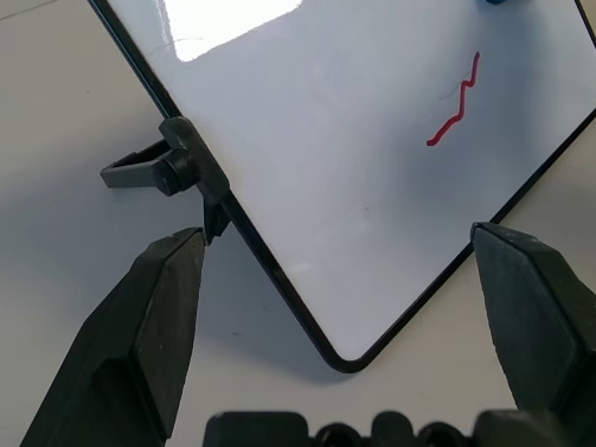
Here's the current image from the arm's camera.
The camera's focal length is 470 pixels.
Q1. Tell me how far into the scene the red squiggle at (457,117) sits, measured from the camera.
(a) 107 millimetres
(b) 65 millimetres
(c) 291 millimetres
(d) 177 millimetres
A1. (a)

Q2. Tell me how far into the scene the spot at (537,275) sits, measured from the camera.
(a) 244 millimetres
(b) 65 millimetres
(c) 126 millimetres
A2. (b)

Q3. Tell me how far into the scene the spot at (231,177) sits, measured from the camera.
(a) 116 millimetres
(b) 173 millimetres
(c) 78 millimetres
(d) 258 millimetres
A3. (c)

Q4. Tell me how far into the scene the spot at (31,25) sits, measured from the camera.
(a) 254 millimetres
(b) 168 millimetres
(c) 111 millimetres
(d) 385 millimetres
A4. (b)

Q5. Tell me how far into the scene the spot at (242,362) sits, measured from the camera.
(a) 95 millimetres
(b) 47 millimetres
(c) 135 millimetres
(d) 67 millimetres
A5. (a)

